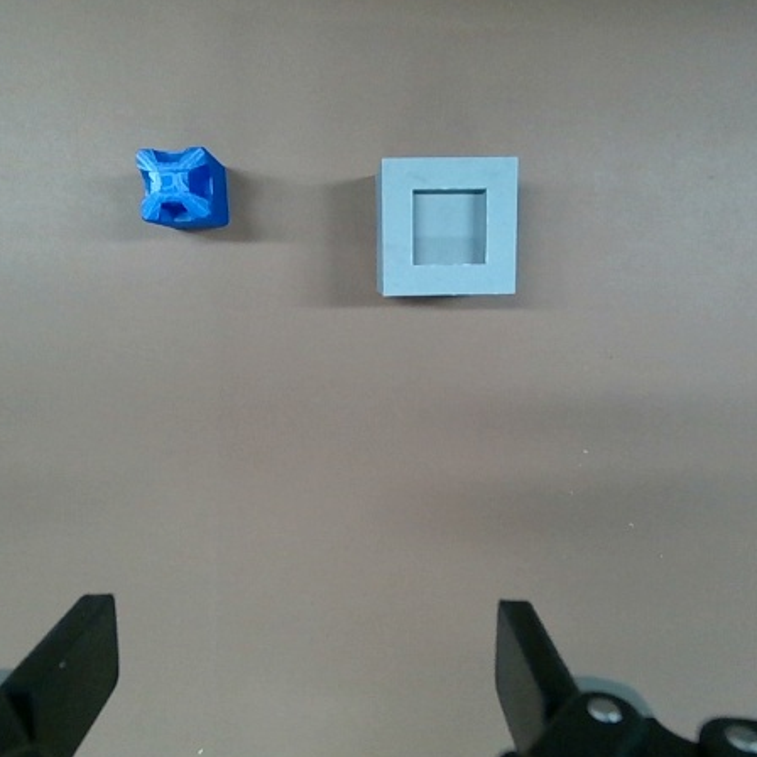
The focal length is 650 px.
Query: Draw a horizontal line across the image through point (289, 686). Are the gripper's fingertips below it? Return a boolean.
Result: false
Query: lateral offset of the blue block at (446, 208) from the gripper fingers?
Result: right by 67mm
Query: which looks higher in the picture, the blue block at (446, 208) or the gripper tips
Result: the blue block at (446, 208)
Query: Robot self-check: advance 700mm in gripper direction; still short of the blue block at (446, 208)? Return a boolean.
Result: false
